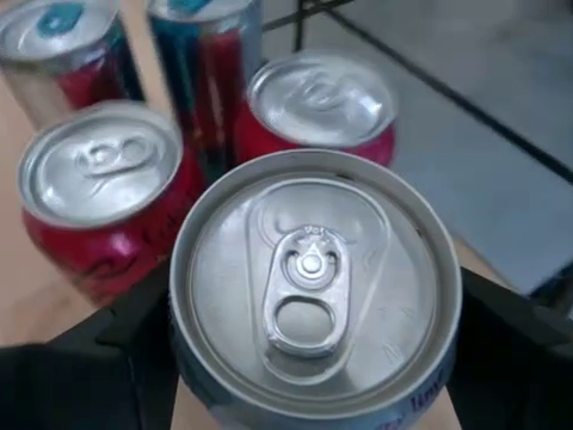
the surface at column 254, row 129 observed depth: 14.2 cm
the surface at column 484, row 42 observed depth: 195.9 cm
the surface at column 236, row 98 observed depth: 18.7 cm
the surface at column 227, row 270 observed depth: 8.2 cm
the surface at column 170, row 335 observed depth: 8.6 cm
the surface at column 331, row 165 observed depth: 9.5 cm
